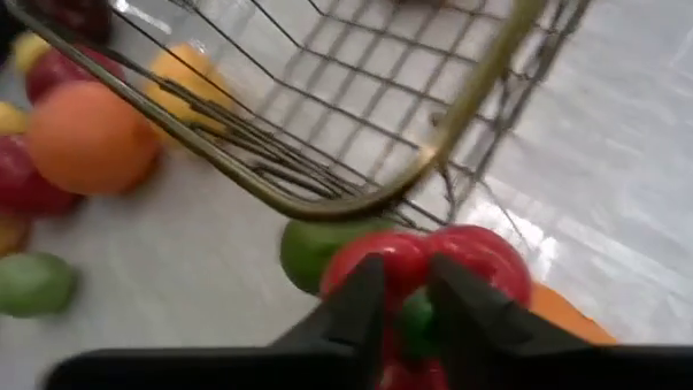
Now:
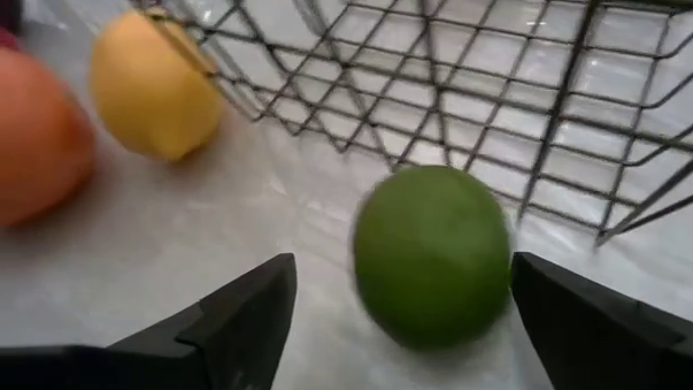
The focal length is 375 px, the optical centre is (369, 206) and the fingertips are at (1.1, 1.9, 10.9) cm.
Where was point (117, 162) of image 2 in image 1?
[171, 148]
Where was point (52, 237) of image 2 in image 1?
[141, 198]
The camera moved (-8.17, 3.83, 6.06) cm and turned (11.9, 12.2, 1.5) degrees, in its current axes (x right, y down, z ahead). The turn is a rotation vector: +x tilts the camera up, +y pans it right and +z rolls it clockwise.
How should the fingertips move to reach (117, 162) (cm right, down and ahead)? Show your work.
Same point in image 1: (171, 148)
Lens distortion: small
With the camera's turn undone = (171, 148) rotated by (-11.9, -12.2, -1.5) degrees = (56, 231)
Shift in y = 231 - 162 = 69 px
Pixels from centre = 231 - 206 = 25 px
Depth = (focal length · move down - pixels from centre · move ahead) / shift = (375 · 3.83 - 25 · 6.06) / 69 = (1436.25 - 151.5) / 69 = 1284.75 / 69 = 18.6 cm
Right of the camera = (x - centre x) · depth / focal length = (117 - 369) · 18.6 / 375 = -12.5 cm
Down from the camera = (y - centre y) · depth / focal length = (162 - 206) · 18.6 / 375 = -2.2 cm
Offset = (right, down, depth) - fingertips = (-12.5, -2.2, 18.6) - (1.1, 1.9, 10.9) = (-13.6, -4.1, 7.7) cm
Would closing now pinch that exact spot? no
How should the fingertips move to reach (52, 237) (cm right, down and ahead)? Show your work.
Same point in image 1: (141, 198)
Lens distortion: small
With the camera's turn undone = (141, 198) rotated by (-11.9, -12.2, -1.5) degrees = (7, 291)
Shift in y = 291 - 237 = 54 px
Pixels from centre = 291 - 206 = 85 px
Depth = (focal length · move down - pixels from centre · move ahead) / shift = (375 · 3.83 - 85 · 6.06) / 54 = (1436.25 - 515.1) / 54 = 921.15 / 54 = 17.1 cm
Right of the camera ≈ -14.7 cm
Down from the camera ≈ 1.4 cm
Offset = (right, down, depth) - fingertips = (-14.7, 1.4, 17.1) - (1.1, 1.9, 10.9) = (-15.8, -0.5, 6.2) cm
Would closing now pinch that exact spot? no
